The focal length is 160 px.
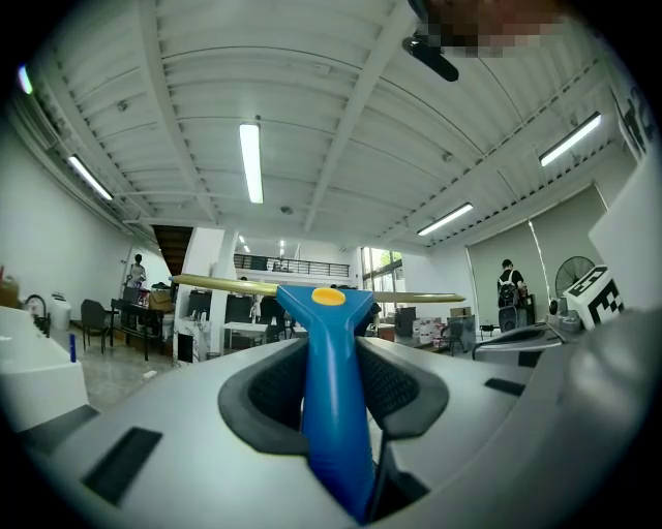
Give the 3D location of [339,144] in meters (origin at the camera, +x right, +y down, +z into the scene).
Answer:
(0.117, -1.300, 1.491)

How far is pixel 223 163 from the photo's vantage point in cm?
178.6

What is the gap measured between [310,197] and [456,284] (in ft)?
14.860

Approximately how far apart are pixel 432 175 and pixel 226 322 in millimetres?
4525

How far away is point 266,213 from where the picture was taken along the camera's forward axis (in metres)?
3.071

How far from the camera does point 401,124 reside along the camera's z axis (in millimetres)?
1320

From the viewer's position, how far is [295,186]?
7.758 ft

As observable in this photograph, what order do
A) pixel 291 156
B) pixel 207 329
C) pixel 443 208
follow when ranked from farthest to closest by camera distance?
pixel 443 208 → pixel 207 329 → pixel 291 156

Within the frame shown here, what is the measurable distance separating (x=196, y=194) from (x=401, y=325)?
19.202ft

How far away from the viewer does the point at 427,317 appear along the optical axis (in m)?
4.554

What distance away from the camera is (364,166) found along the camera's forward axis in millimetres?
1978

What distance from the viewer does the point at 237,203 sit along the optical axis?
8.807 ft

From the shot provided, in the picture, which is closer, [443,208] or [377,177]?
[377,177]

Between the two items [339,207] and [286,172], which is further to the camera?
[339,207]

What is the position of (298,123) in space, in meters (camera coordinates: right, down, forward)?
(-0.337, -1.524, 1.378)

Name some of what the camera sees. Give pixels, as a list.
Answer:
- squeegee (327, 309)

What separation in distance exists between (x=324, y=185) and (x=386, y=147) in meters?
0.981

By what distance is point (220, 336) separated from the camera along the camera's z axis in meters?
2.430
